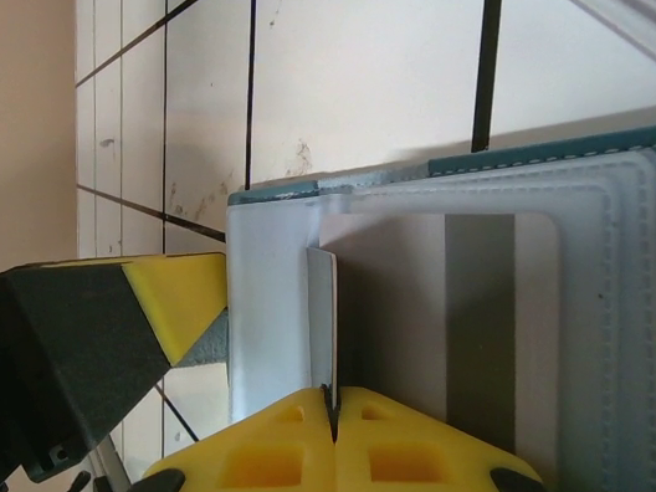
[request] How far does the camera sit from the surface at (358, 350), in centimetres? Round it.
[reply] 10
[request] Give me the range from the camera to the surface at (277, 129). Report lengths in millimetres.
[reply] 156
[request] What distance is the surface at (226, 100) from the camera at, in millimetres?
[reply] 187
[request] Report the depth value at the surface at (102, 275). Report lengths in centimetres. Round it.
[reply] 15
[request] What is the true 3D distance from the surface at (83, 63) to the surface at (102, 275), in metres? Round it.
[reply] 0.39
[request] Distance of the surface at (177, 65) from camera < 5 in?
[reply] no
